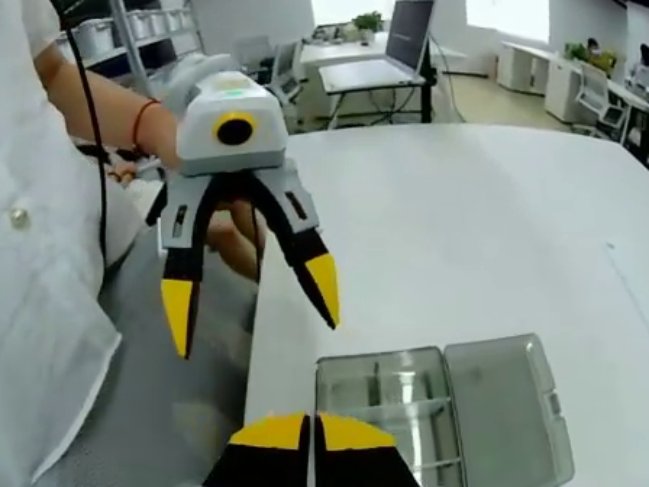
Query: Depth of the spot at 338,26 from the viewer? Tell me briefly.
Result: About 2.749 m from the camera.
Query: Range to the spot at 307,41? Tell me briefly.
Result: Estimated at 2.884 m.
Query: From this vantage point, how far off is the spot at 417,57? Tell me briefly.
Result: It's about 0.683 m away.
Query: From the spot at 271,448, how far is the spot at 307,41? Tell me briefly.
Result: Roughly 3.653 m.
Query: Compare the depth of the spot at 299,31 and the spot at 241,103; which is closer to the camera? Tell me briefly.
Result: The spot at 241,103 is nearer the lens.
